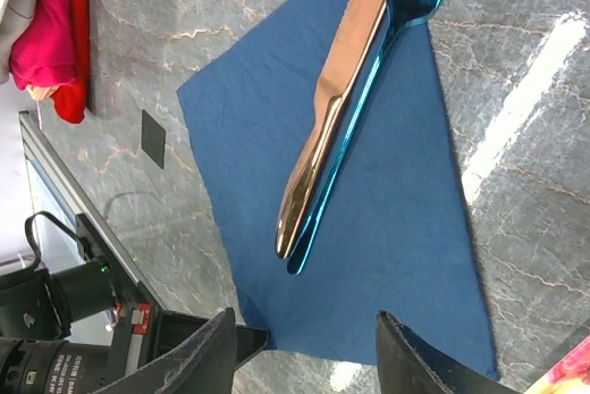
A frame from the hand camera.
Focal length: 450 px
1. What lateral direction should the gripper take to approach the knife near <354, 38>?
Right.
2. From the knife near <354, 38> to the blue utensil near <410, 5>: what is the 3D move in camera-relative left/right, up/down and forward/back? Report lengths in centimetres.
Right by 2cm; up by 0cm; back by 2cm.
